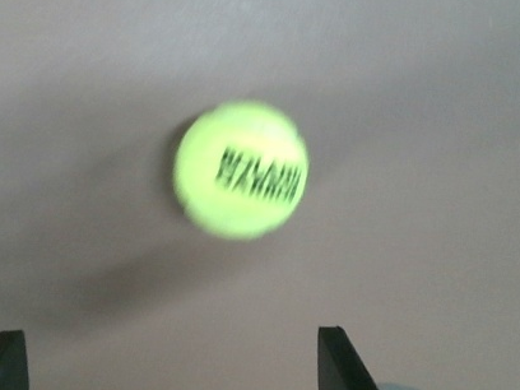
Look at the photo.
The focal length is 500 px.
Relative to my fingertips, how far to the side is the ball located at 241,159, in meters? 0.029 m to the right.
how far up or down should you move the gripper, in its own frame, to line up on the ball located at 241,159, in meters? Move 0.050 m up.
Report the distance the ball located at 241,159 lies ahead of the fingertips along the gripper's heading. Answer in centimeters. Something like 8.0 cm.
